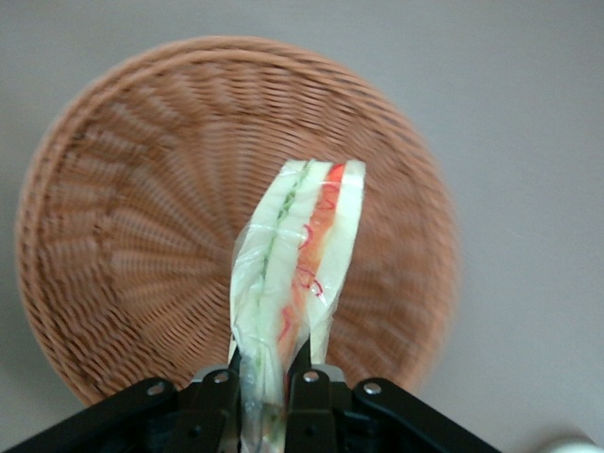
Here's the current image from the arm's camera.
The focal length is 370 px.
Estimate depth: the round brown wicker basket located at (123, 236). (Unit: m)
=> 0.284 metres
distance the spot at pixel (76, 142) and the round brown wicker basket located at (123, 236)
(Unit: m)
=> 0.078 metres
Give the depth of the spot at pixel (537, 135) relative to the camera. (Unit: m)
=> 0.275 metres
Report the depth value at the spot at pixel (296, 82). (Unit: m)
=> 0.233 metres
